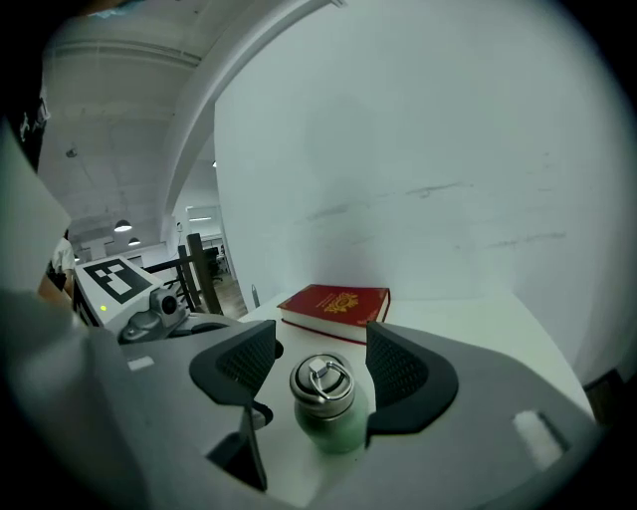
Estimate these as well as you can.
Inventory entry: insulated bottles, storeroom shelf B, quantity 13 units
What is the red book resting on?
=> The red book is resting on a white table.
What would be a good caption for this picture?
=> A robot gripper reaches toward a green bottle with a metal lid on a white table.
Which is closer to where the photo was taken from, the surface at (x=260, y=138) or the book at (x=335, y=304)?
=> book at (x=335, y=304)
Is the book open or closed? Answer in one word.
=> Closed
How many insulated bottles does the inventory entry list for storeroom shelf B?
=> The entry lists 13 units.
